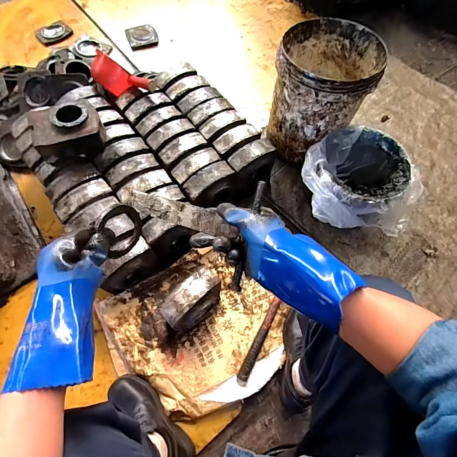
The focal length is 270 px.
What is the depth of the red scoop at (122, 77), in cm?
89.4
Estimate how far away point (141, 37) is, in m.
1.26
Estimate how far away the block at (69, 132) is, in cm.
79.7
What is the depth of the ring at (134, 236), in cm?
44.1
